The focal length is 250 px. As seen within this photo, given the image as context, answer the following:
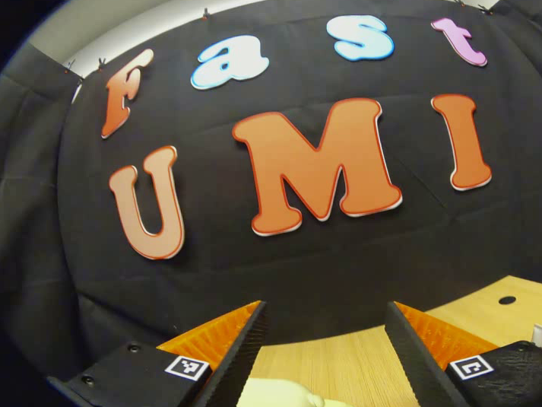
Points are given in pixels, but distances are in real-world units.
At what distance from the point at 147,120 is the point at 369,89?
2.106 feet

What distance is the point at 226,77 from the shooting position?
0.592 meters

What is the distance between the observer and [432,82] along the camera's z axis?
0.514 meters

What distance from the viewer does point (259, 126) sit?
567mm

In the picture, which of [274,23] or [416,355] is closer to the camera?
[416,355]

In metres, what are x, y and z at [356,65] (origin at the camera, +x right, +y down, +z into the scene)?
(0.213, -0.437, 0.543)

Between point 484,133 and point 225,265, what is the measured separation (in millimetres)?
871

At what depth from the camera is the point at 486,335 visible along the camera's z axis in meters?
0.293

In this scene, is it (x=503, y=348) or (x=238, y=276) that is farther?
(x=238, y=276)

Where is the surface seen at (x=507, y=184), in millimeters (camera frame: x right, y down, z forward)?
(725, -73, 488)

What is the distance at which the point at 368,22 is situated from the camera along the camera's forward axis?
53.8cm

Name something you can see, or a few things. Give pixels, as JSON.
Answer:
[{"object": "pale wooden worktop", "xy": [341, 369]}]

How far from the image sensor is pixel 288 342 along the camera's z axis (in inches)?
24.42

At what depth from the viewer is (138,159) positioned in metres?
0.636

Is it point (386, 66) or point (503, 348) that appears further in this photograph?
point (386, 66)

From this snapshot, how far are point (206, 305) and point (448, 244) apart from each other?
720mm

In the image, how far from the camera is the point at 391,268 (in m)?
0.556

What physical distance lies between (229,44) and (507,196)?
40.64 inches
